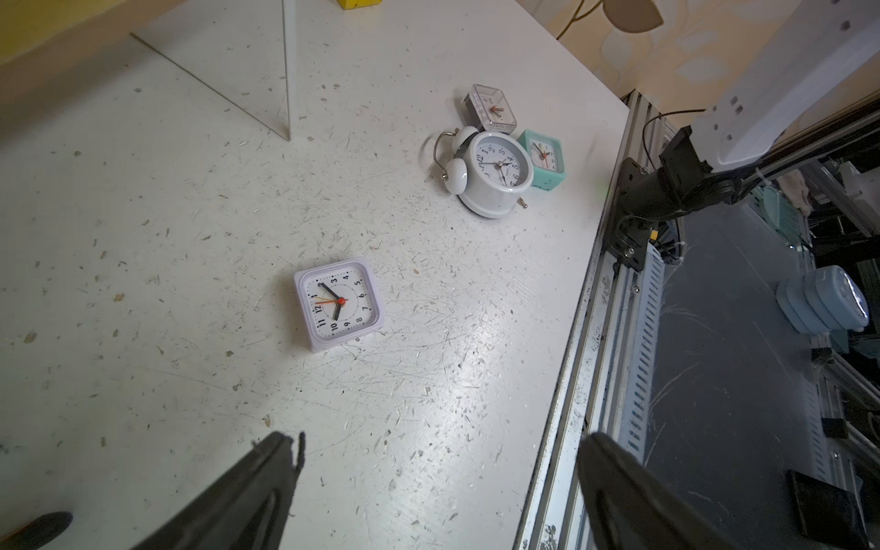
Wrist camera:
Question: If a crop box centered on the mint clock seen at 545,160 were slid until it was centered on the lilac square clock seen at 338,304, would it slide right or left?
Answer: left

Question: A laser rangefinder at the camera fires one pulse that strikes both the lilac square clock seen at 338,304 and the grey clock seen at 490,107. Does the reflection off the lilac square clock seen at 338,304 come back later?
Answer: no

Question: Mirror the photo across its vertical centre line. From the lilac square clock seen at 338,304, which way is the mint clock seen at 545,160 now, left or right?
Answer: left

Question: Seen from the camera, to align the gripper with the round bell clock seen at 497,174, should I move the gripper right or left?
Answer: right

